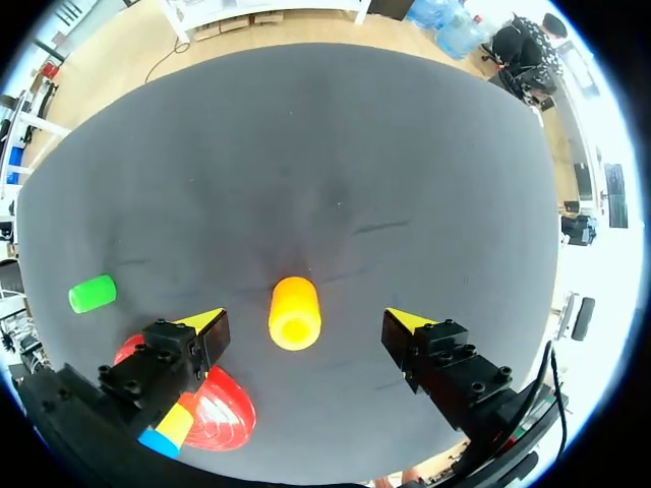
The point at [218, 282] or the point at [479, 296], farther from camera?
It's the point at [479, 296].
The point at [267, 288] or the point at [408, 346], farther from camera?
It's the point at [267, 288].
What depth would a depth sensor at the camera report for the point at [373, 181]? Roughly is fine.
I'd estimate 16 cm.
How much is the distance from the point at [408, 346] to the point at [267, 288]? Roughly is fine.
Looks like 11 cm.
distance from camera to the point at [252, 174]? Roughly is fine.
Approximately 15 cm.
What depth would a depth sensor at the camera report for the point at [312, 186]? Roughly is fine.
Depth: 16 cm.
